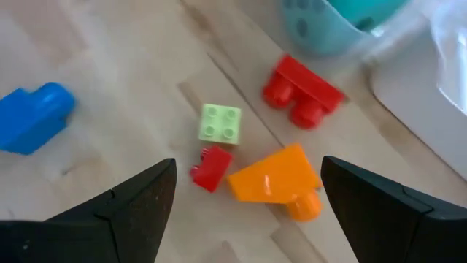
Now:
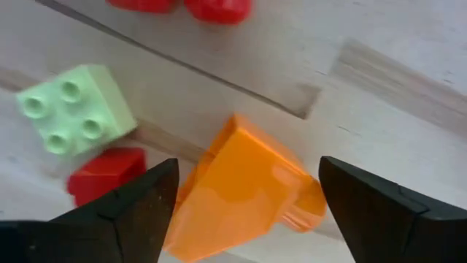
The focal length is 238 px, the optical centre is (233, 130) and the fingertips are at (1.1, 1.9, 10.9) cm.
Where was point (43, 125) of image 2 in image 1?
[207, 121]
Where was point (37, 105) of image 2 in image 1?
[214, 112]
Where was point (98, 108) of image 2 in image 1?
[236, 127]
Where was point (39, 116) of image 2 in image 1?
[212, 116]
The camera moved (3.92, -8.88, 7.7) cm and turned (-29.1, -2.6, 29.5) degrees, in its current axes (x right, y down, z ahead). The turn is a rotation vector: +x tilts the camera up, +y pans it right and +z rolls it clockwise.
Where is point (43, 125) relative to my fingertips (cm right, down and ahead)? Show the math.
Match in image 1: (207, 121)
Lens distortion: small
Corrected for the turn = (207, 121) rotated by (29.1, 2.6, -29.5) degrees = (179, 7)
Disparity in x = 179 - 43 = 136 px
Pixels from centre = 179 - 233 = -54 px
Depth = (focal length × move right - pixels from centre × move ahead) / disparity = (238 × 3.92 - (-54) × 7.7) / 136 = (932.96 - (-415.8)) / 136 = 1348.76 / 136 = 9.9 cm
Right of the camera = (x - centre x) × depth / focal length = (43 - 233) × 9.9 / 238 = -7.9 cm
Down from the camera = (y - centre y) × depth / focal length = (125 - 130) × 9.9 / 238 = -0.2 cm
From the fingertips = (right, down, depth) - fingertips = (-7.9, -0.2, 9.9) - (1.1, 1.9, 10.9) = (-9.0, -2.1, -1.0) cm
Between the fingers? no
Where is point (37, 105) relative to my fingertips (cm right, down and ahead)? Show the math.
Match in image 1: (214, 112)
Lens distortion: small
Corrected for the turn = (214, 112) rotated by (29.1, 2.6, -29.5) degrees = (180, -8)
Disparity in x = 180 - 37 = 143 px
Pixels from centre = 180 - 233 = -53 px
Depth = (focal length × move right - pixels from centre × move ahead) / disparity = (238 × 3.92 - (-53) × 7.7) / 143 = (932.96 - (-408.1)) / 143 = 1341.06 / 143 = 9.4 cm
Right of the camera = (x - centre x) × depth / focal length = (37 - 233) × 9.4 / 238 = -7.7 cm
Down from the camera = (y - centre y) × depth / focal length = (105 - 130) × 9.4 / 238 = -1.0 cm
From the fingertips = (right, down, depth) - fingertips = (-7.7, -1.0, 9.4) - (1.1, 1.9, 10.9) = (-8.8, -2.9, -1.5) cm
Between the fingers? no
